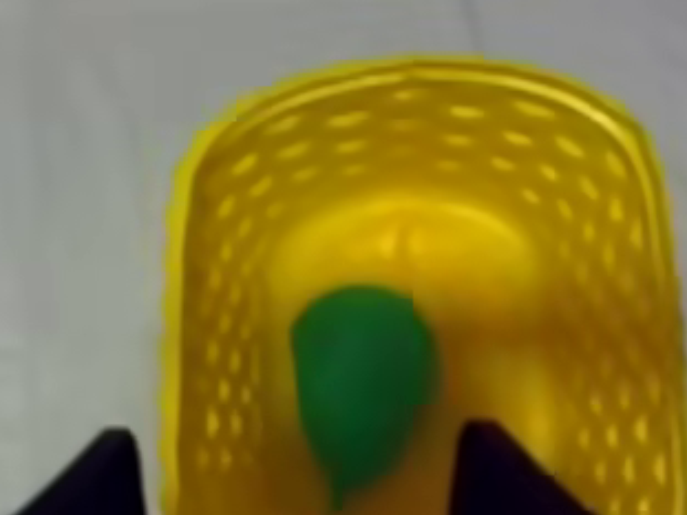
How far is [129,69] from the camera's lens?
439 mm

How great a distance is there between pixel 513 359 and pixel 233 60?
207mm

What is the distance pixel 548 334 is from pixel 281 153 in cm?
14.9

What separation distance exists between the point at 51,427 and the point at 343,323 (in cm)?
15.4

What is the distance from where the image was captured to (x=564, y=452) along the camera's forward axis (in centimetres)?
37.0

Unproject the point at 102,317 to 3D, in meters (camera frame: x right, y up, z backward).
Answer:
(-0.116, -0.029, -0.403)

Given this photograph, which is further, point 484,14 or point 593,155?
point 484,14

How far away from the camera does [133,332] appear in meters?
0.401

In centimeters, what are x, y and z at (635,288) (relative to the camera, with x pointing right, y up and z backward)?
(11.3, -1.2, -32.0)

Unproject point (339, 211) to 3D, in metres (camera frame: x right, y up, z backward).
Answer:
(-0.002, 0.022, -0.405)

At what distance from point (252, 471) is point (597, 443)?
145 mm

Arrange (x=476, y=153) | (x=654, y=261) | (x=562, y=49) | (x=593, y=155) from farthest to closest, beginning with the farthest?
(x=562, y=49)
(x=476, y=153)
(x=593, y=155)
(x=654, y=261)

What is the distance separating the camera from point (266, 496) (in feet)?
1.176

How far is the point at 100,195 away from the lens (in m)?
0.420

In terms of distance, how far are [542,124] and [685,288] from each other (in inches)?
4.86

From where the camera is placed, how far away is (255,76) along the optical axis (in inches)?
17.11

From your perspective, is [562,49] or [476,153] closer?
[476,153]

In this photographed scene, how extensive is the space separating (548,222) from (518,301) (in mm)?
41

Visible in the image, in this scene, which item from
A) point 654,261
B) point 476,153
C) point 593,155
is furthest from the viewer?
point 476,153

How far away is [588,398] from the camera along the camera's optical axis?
35.6 centimetres

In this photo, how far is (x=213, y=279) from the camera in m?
0.337

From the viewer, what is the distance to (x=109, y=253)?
412mm
